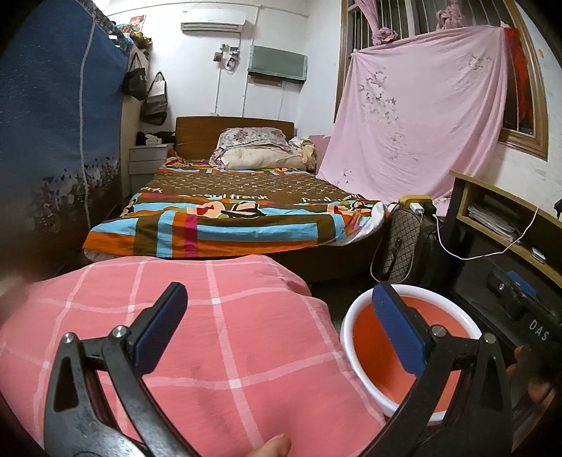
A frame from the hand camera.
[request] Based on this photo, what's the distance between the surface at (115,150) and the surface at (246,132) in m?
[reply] 1.32 m
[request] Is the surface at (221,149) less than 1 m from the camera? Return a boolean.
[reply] False
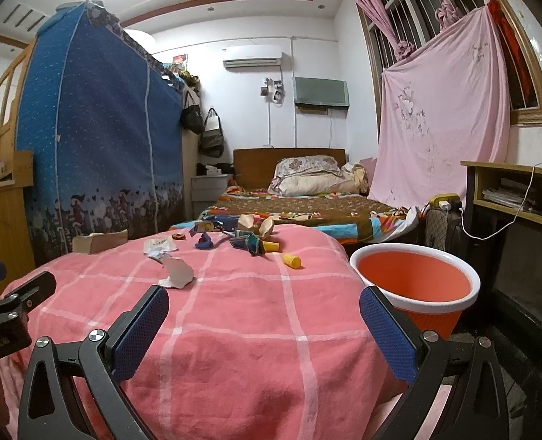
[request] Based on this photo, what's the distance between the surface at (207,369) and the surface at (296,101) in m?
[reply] 3.03 m
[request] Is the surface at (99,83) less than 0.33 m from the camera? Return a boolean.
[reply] False
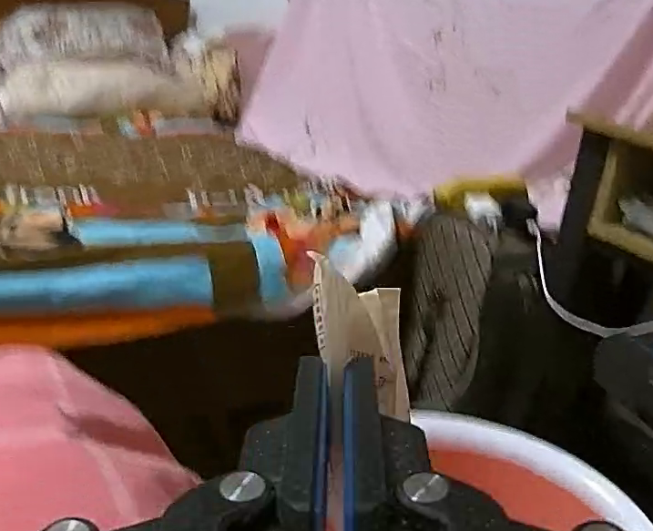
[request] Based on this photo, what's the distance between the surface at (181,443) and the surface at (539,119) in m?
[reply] 0.95 m
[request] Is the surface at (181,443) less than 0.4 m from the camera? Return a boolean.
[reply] False
